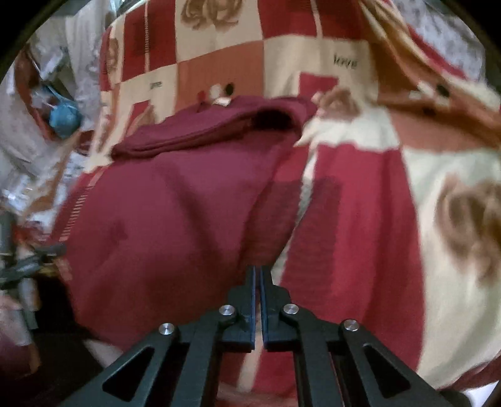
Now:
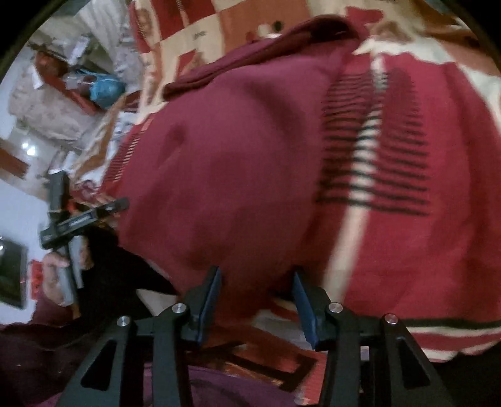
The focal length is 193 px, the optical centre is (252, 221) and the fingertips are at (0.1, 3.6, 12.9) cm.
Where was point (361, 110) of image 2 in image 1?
[282, 233]
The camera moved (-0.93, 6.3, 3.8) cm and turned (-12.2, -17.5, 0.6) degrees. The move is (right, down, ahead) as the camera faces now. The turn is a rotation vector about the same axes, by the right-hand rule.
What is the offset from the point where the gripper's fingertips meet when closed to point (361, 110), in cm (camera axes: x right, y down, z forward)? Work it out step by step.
Same point in image 1: (282, 233)
Lens distortion: too large to triangulate
Estimated depth ≈ 11.4 cm
Right of the camera ≈ 8.4 cm
Down from the camera ≈ -8.6 cm
Offset = (right, down, depth) − fingertips = (8.4, -8.6, 11.4) − (0.1, 3.6, 12.9) = (8.3, -12.2, -1.5) cm
Between the fingers? no
